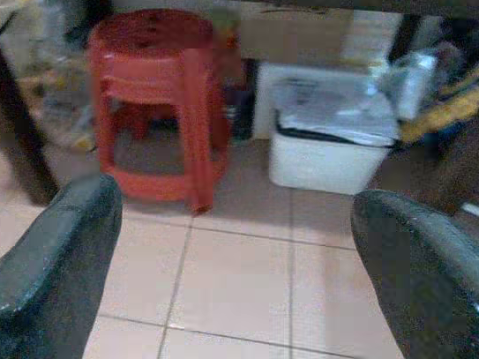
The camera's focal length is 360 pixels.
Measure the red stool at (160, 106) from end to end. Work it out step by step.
Real span ≈ 49.0 cm
Edge pixels: (153, 10), (167, 199)
Apparent span = √((167 - 153)² + (199 - 10)²) = 190 px
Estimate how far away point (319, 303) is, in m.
0.87
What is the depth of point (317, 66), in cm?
107.7
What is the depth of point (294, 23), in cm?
100.0
